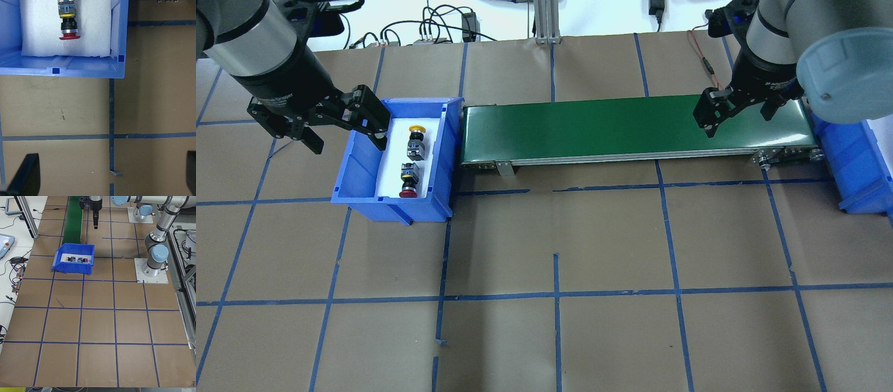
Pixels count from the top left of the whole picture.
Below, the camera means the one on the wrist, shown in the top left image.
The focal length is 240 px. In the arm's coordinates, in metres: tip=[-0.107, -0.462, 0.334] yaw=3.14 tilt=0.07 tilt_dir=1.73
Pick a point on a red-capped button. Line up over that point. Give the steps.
Red-capped button: at (67, 25)
Going straight down, the gripper lands at: (96, 72)
Offset right in the image ≈ -0.052 m
Offset up in the image ≈ 0.094 m
Image right, in the arm's axes = (cos(yaw), sin(yaw)) = (cos(3.14), sin(3.14)) = (-1.000, 0.002)
Image up, in the arm's axes = (-sin(yaw), cos(yaw)) = (-0.002, -1.000)
Move = offset right × image right + offset up × image up = -0.052 × (-1.000, 0.002) + 0.094 × (-0.002, -1.000) = (0.052, -0.094) m
New position = tip + move = (-0.107, -0.462) + (0.052, -0.094) = (-0.055, -0.556) m
Distance to move = √(0.052² + (-0.094)²) = 0.107 m
Lined up before moving (within 0.02 m)? 0.107 ≥ 0.02, so no
